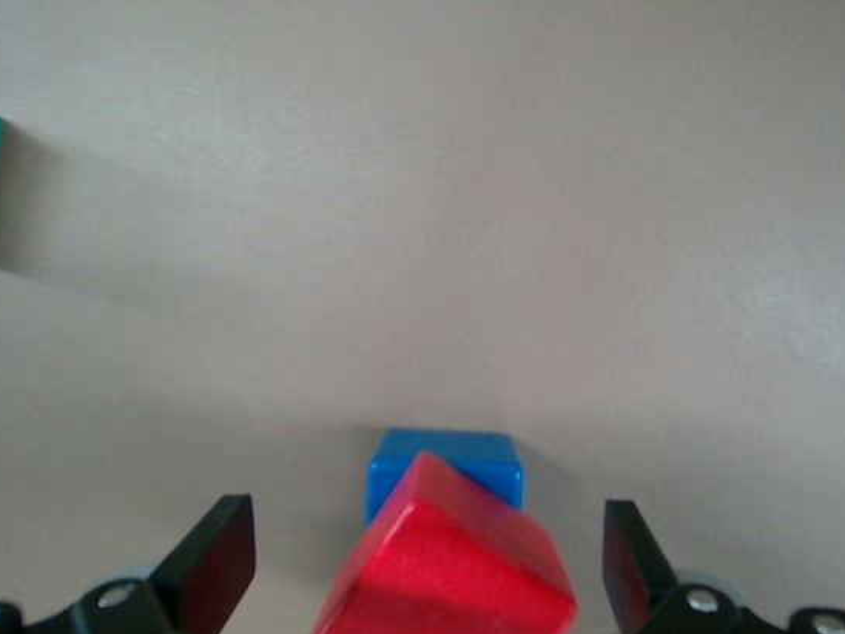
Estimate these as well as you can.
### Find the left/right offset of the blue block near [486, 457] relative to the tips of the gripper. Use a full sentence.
The lateral shift required before the jaws line up with the blue block near [486, 457] is 1.5 cm right.

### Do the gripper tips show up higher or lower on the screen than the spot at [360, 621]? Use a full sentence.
The gripper tips are higher in the photo.

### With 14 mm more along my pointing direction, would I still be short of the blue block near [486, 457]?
Yes.

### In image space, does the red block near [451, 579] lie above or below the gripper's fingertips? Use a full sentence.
In the image, the red block near [451, 579] is below the gripper's fingertips.

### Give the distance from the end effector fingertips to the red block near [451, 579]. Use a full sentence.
The red block near [451, 579] sits 2.8 cm from the gripper's fingertips.

